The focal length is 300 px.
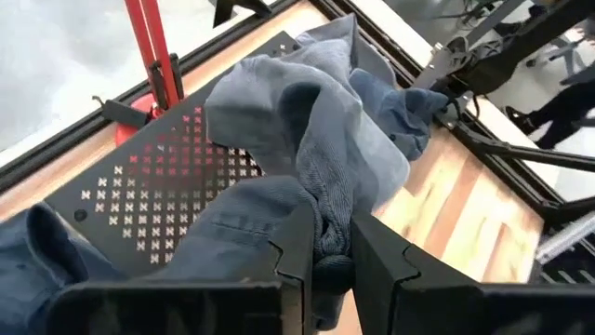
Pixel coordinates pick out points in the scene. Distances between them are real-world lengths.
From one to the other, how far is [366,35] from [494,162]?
40.4 cm

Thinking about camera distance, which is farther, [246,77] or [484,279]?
[484,279]

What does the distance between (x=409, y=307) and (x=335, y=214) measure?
4.6 cm

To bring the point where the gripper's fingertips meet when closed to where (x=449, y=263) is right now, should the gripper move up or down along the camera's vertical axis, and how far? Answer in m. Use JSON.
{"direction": "down", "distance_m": 0.151}

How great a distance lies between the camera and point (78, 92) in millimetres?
1168

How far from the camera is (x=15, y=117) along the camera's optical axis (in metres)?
1.065

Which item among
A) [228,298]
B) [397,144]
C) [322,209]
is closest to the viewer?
[228,298]

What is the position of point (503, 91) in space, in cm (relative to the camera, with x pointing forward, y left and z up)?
(223.4, -152.9, 59.1)

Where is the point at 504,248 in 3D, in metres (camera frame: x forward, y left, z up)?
(0.606, -0.416, -0.159)

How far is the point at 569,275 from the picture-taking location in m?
0.720

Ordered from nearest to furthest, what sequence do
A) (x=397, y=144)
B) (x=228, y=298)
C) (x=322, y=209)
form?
(x=228, y=298)
(x=322, y=209)
(x=397, y=144)

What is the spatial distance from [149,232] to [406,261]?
10.24 inches

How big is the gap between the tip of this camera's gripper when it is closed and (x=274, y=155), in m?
0.205

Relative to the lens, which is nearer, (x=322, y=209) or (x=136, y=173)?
(x=322, y=209)

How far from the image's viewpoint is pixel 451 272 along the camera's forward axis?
0.061 m

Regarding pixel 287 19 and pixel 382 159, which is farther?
pixel 287 19

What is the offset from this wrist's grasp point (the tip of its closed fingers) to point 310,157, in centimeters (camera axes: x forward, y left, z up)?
(0.3, 0.6, 2.4)

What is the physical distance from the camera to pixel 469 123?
2.236 ft

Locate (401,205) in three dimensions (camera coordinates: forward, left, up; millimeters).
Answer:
(555, -187, -64)

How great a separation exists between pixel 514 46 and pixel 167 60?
52.8 centimetres

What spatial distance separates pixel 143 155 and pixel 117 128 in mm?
164

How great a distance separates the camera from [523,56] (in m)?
0.492

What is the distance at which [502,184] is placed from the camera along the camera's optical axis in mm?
673

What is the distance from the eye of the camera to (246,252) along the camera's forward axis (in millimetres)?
118

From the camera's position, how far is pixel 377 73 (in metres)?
0.605

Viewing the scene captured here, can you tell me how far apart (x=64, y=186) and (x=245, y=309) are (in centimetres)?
29.1

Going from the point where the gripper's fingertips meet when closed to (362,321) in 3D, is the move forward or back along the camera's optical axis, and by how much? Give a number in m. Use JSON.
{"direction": "back", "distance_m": 0.030}
